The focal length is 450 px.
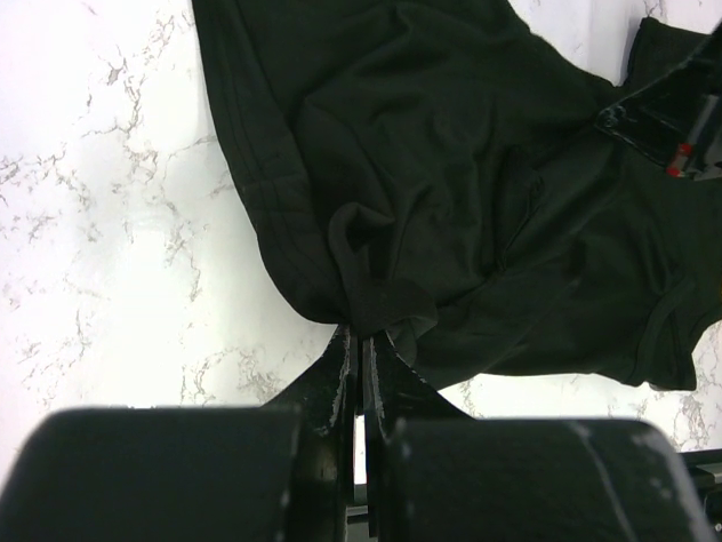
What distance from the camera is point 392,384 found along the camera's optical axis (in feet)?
0.293

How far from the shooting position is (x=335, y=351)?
11.2 cm

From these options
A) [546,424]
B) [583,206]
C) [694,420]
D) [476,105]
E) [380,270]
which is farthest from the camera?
[694,420]

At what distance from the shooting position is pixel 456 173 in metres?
0.341

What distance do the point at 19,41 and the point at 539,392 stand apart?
0.450 metres

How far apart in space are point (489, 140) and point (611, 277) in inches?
6.64

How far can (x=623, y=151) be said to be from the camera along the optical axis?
37.5 cm

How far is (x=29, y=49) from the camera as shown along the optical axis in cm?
26.5

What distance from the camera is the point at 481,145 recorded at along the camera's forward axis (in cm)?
34.7

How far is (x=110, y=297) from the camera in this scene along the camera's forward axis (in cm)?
28.4

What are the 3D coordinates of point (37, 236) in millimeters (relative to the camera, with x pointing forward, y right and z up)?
(271, -196, 21)

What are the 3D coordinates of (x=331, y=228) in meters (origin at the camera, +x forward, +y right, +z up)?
(0.266, -0.017, 0.025)

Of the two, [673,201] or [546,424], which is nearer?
[546,424]

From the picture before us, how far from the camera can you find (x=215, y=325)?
0.305 m

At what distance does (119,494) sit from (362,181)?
287mm

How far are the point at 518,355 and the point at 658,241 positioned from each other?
0.176 metres

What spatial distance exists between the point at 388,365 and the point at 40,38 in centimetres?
30.3

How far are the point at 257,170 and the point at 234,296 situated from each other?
8.7cm

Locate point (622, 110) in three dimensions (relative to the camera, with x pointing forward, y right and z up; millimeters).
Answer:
(318, 188, 116)

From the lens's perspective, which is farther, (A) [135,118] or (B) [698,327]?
(B) [698,327]

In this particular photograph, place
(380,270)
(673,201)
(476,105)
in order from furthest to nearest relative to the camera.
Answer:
(673,201) > (476,105) > (380,270)

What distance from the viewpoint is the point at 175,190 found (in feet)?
0.961

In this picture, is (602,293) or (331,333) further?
(602,293)
